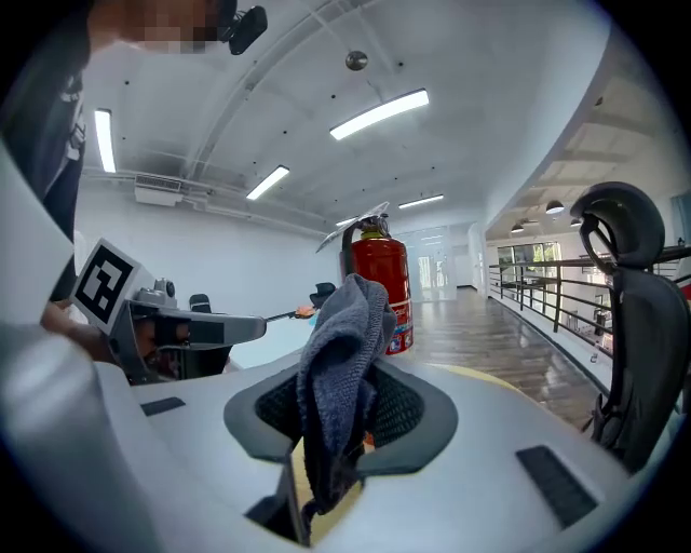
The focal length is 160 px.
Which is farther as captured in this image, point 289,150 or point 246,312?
point 246,312

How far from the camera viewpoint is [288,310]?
5.021 metres

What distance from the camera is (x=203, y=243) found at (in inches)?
123.84

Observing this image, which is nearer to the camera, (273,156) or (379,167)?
(273,156)

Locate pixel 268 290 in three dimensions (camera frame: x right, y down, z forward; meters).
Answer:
(-2.187, 0.459, 4.518)

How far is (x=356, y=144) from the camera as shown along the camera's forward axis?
288.3 centimetres

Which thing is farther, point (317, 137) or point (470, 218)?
point (470, 218)

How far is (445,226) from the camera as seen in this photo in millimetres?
4600

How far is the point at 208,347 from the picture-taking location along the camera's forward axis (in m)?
0.114

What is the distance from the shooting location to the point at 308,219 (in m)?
5.389

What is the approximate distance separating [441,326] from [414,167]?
157.65 inches

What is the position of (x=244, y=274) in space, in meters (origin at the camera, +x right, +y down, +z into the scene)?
(-2.630, 0.015, 3.978)

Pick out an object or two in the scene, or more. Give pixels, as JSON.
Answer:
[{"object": "cloth", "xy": [339, 378]}]

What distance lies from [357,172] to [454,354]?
4.443 m

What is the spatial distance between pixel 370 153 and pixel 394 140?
617 mm

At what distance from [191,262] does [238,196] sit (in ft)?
6.280

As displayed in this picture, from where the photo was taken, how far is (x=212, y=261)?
10.885 feet

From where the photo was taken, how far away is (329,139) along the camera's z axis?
2.686 metres
